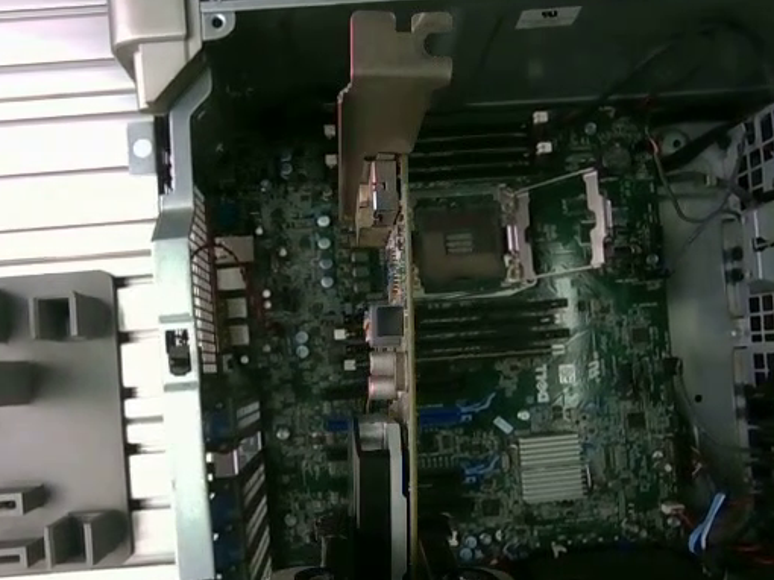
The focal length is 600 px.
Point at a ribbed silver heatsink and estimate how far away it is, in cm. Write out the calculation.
Position in the image: (550, 466)
Endpoints: (549, 434), (554, 502)
Size in the image = sqrt((554 - 549)^2 + (502 - 434)^2) = 68 px
Physical size: about 4.7 cm
Distance = focal length * physical size / size in the image = 600 * 4.7 / 68 = 41.5 cm
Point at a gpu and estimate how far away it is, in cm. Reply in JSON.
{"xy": [384, 482], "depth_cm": 14.5}
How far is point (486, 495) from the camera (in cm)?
40.8
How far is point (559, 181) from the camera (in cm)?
41.3
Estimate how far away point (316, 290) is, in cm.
40.8
